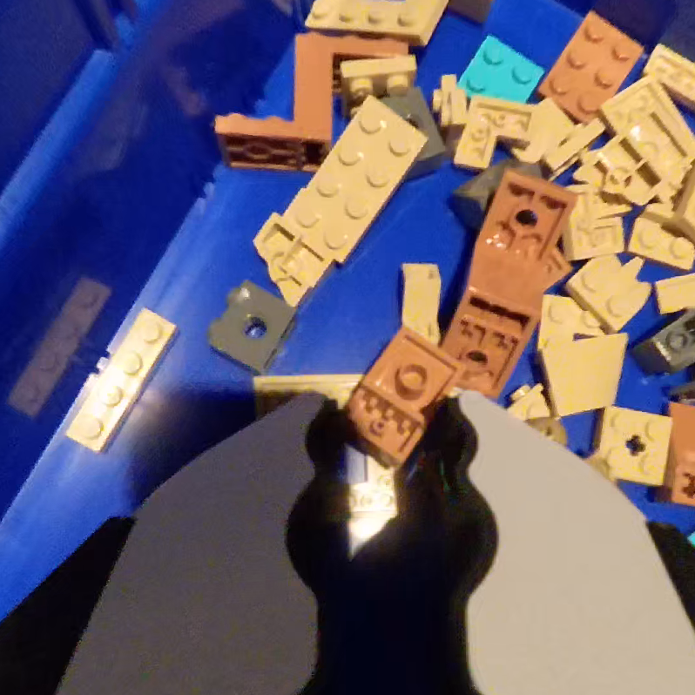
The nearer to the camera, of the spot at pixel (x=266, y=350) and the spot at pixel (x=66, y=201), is the spot at pixel (x=66, y=201).
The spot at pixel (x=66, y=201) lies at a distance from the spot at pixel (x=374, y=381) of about 6.3 cm.
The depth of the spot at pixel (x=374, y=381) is 14.1 cm.
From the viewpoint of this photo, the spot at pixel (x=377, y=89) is 16.5 cm away.
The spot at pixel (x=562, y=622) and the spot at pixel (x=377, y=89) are 12.6 cm apart.
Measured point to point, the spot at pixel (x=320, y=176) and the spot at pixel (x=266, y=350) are 4.1 cm apart.
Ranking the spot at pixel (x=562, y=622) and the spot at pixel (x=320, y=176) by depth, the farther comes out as the spot at pixel (x=320, y=176).
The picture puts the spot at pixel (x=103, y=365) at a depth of 16.0 cm.
